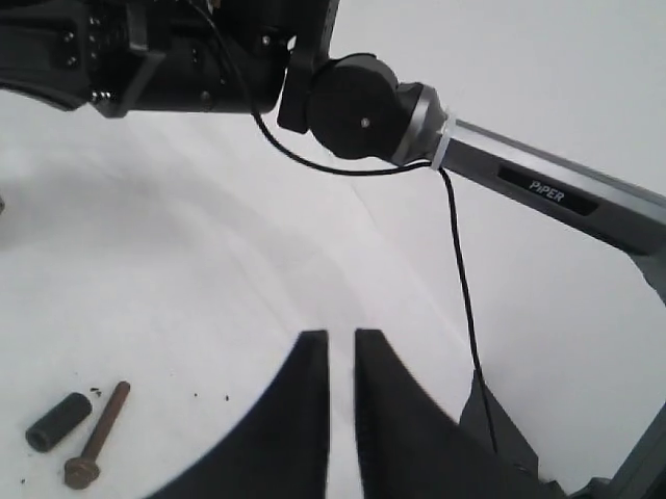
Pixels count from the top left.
Operator: Looking at this photo, is the spot at (x=84, y=300) or the spot at (x=232, y=63) farther from where the picture was taken?
Robot: spot at (x=84, y=300)
Operator: Depth of the spot at (x=51, y=207) from the viewer (mm)? Digits only.
Robot: 404
Operator: is the spot at (x=534, y=29) more distant from the lens than the spot at (x=17, y=449)
Yes or no?
Robot: yes
Operator: Tell me if the spot at (x=252, y=303) is nearer to the camera than 1000 mm. Yes or no?
Robot: yes
Operator: depth of the spot at (x=442, y=248)
I need it in mm. Digits only.
Robot: 821
